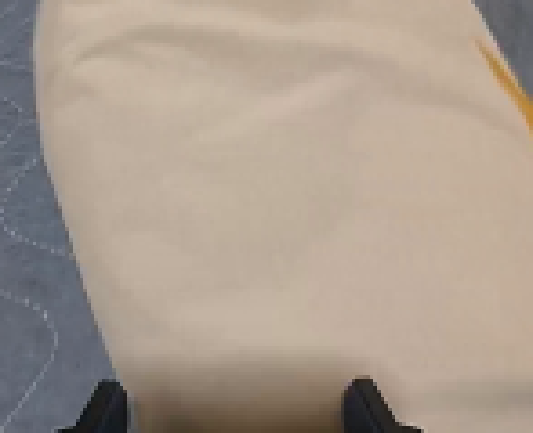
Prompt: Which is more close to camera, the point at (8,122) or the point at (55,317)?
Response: When the point at (8,122) and the point at (55,317) are compared by distance to the camera, the closer is the point at (55,317).

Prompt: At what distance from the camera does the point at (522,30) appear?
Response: The point at (522,30) is at a depth of 45.2 cm.

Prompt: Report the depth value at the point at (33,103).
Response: From the viewpoint of this photo, the point at (33,103) is 26.9 cm away.

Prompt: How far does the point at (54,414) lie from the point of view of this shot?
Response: Measured from the camera, the point at (54,414) is 18.2 cm away.

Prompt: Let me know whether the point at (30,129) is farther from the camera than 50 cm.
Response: no

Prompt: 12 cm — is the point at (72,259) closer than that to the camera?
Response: no

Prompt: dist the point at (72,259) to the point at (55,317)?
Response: Measured point to point, the point at (72,259) and the point at (55,317) are 3.3 cm apart.

